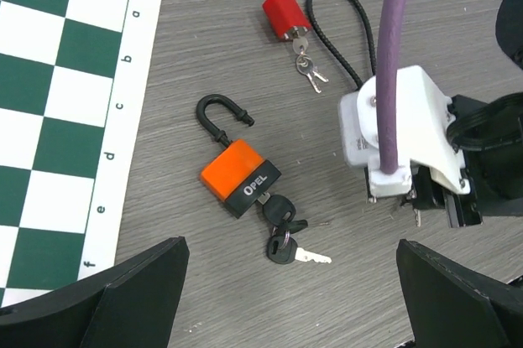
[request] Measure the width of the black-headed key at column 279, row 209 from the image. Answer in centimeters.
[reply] approximately 2.4 cm
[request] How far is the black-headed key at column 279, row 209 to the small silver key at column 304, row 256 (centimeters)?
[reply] approximately 4.5 cm
